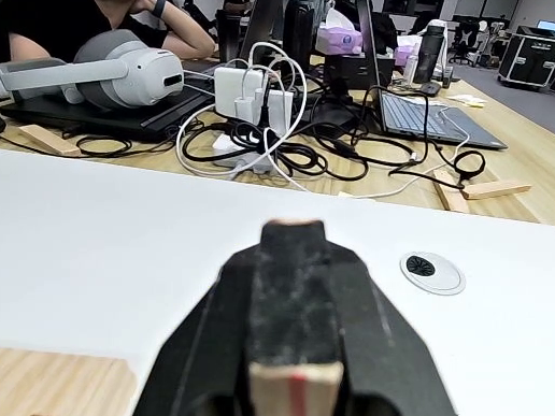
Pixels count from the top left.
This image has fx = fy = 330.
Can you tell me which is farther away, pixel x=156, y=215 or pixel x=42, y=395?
Pixel x=156, y=215
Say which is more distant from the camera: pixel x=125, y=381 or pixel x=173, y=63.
Pixel x=173, y=63
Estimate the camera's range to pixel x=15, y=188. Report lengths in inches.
About 14.4 inches
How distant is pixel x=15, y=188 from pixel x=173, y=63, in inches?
About 12.9 inches
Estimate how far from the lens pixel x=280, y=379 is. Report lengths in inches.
About 2.2 inches
